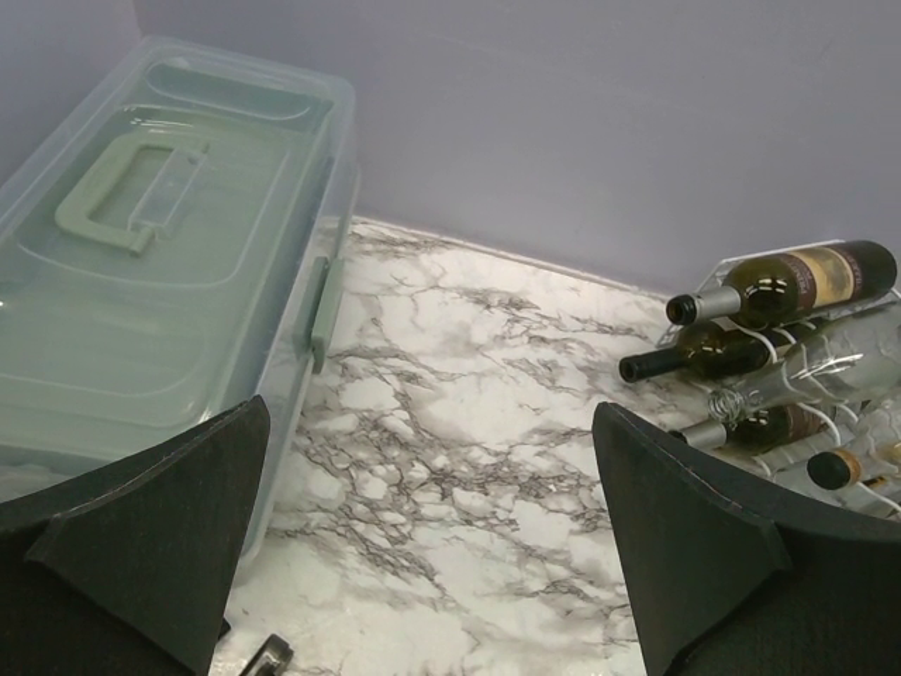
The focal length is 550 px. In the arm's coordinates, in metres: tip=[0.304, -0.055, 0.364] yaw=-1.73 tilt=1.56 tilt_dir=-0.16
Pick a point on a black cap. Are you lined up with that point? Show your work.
Black cap: pixel (827, 468)
Where the gripper would land if lowered straight down: (338, 656)
Gap right in the image ≈ 0.347 m
Gap up in the image ≈ 0.114 m
Image right, in the arm's axes = (cos(yaw), sin(yaw)) = (cos(-1.73), sin(-1.73)) = (-0.159, -0.987)
Image up, in the arm's axes = (-sin(yaw), cos(yaw)) = (0.987, -0.159)
Move = gap right × image right + gap up × image up = 0.347 × (-0.159, -0.987) + 0.114 × (0.987, -0.159) = (0.057, -0.361) m
New position = tip + move = (0.304, -0.055) + (0.057, -0.361) = (0.361, -0.416) m
Distance to move = √(0.057² + (-0.361)²) = 0.365 m
Lined up (within 0.02 m)? 0.365 ≥ 0.02, so no
